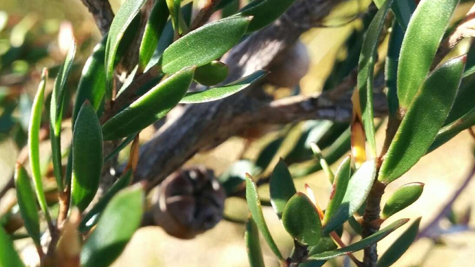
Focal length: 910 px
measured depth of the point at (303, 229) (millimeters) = 72
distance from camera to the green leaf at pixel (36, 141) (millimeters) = 73
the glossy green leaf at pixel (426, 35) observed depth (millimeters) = 69
